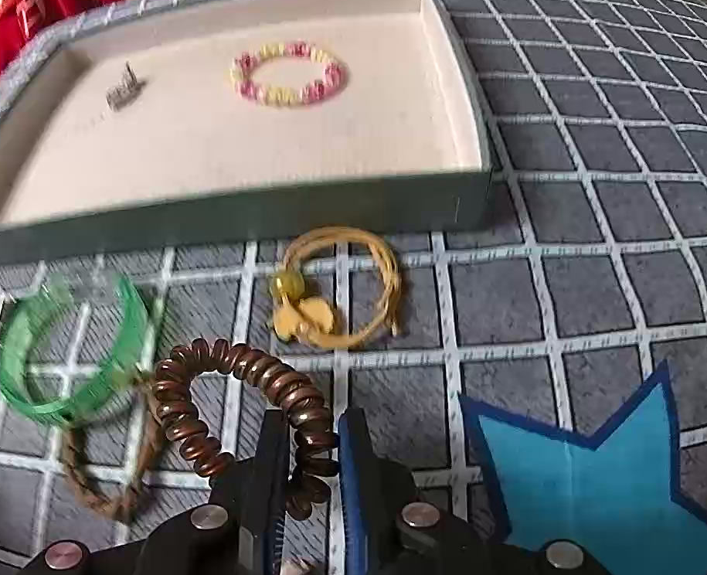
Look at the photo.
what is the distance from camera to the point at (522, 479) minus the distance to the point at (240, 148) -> -3.6 inches
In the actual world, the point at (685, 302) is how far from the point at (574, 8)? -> 10.7 inches
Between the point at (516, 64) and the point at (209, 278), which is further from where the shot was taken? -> the point at (516, 64)
